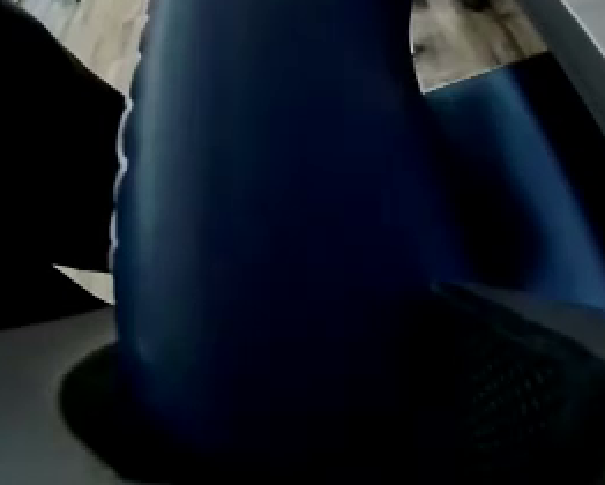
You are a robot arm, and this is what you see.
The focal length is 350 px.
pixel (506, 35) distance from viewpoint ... 31.1 inches
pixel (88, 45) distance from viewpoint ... 59.6 inches
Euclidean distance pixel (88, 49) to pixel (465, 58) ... 71.3 inches
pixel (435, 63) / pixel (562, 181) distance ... 27.2 inches
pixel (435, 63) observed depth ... 33.9 inches
